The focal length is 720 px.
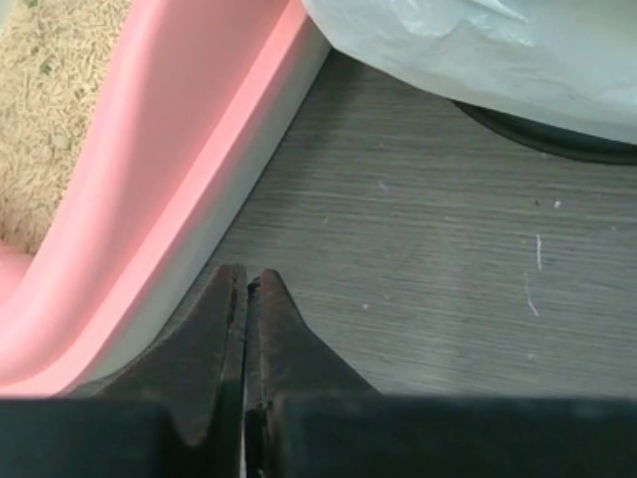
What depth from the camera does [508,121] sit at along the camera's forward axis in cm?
35.2

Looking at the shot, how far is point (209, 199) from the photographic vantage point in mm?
317

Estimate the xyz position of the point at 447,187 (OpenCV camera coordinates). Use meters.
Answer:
(0.064, -0.026, 0.366)

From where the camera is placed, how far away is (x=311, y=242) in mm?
379

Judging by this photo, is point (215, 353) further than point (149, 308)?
No

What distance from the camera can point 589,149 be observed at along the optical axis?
0.342 metres

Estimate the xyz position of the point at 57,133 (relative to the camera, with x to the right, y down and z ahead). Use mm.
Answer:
(-163, -66, 431)

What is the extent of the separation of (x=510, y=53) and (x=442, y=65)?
21 millimetres

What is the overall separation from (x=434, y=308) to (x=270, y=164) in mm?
121

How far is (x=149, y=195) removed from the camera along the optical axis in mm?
301

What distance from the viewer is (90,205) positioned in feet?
0.939

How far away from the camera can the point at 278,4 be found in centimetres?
31.7

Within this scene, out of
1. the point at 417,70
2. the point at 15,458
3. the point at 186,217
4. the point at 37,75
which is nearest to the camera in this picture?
the point at 15,458

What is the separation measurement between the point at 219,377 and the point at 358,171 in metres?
0.302

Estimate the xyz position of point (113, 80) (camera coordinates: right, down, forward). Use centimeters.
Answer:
(-8.1, -6.3, 27.4)

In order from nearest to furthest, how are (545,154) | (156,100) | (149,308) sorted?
(156,100), (149,308), (545,154)

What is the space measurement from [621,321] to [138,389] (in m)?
0.288

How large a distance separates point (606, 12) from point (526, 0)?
2.0 centimetres

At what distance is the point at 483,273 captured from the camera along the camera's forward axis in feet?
1.146

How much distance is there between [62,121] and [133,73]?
182mm

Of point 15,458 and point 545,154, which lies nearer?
point 15,458

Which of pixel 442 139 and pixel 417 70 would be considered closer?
pixel 417 70

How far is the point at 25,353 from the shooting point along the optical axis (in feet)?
0.976
